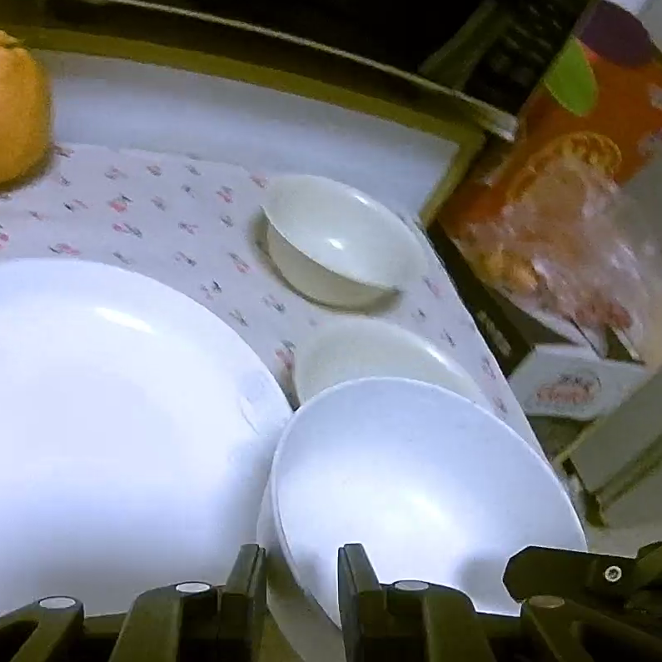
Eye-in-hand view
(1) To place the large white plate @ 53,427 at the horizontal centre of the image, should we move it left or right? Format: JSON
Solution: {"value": "right"}
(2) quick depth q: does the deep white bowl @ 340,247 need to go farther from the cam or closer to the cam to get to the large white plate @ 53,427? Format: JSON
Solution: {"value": "closer"}
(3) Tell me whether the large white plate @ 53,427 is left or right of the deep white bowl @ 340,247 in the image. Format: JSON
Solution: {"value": "left"}
